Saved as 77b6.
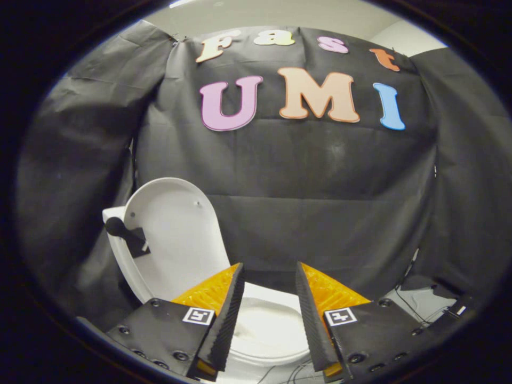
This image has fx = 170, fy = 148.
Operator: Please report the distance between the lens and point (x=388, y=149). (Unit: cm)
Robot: 60.1
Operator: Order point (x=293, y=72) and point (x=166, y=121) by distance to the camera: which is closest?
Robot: point (x=293, y=72)
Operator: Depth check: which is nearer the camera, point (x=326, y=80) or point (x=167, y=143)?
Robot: point (x=326, y=80)
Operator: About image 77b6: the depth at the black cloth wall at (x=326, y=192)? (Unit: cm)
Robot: 69.4
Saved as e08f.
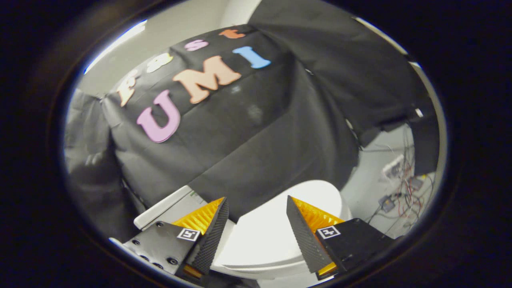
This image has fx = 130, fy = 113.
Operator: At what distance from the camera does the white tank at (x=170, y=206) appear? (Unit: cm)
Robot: 35.4
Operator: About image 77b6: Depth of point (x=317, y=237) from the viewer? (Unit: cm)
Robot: 71.5
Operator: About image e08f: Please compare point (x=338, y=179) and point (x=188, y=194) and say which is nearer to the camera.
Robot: point (x=188, y=194)
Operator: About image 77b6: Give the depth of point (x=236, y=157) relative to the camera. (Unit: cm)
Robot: 74.2
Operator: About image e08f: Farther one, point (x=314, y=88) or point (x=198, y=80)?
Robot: point (x=314, y=88)
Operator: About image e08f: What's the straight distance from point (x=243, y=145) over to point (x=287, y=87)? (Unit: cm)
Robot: 54.8
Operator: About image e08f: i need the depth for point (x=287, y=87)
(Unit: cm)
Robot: 79.9
